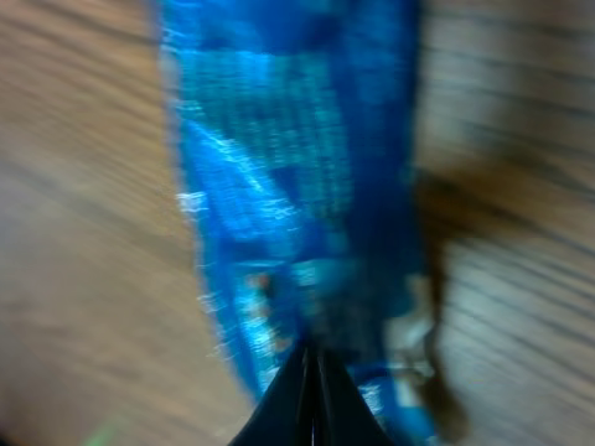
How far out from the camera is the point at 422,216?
0.103m

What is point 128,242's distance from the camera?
0.163 metres

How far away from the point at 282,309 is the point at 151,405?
0.156 m

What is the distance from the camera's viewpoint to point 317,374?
0.270ft

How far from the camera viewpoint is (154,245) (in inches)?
6.17

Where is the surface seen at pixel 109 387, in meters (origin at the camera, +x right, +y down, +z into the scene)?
(-0.102, 0.089, 0.221)

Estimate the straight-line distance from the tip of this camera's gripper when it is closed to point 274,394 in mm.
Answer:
27

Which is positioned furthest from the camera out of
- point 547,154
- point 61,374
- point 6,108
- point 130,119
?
point 61,374

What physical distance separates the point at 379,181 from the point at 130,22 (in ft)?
0.296

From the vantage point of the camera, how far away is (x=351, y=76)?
84 millimetres

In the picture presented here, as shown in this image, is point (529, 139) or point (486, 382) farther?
point (486, 382)

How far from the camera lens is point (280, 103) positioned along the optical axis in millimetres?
84

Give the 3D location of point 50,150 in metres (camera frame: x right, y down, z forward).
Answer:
(-0.098, -0.029, 0.162)

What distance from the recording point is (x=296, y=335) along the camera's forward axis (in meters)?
0.090

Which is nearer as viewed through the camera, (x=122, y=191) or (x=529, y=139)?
(x=529, y=139)

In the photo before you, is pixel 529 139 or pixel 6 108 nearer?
pixel 529 139

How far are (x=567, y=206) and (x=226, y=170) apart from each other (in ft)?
0.249

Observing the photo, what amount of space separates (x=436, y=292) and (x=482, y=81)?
0.183 feet

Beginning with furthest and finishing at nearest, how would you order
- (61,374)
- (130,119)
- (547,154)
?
(61,374), (130,119), (547,154)

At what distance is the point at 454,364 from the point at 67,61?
160 millimetres

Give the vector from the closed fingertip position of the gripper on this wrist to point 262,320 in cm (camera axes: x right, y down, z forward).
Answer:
(-1.1, -1.2, -0.2)

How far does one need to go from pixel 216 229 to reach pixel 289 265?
19 millimetres

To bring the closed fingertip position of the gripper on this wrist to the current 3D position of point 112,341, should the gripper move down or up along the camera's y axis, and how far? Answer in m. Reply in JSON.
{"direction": "down", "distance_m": 0.024}

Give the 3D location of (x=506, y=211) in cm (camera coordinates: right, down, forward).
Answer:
(4.9, -0.3, 9.3)

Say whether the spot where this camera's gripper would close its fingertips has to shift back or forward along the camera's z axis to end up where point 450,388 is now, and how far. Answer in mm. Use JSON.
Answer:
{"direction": "forward", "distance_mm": 25}

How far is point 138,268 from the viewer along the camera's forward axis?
0.167 m

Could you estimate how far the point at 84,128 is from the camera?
0.148m
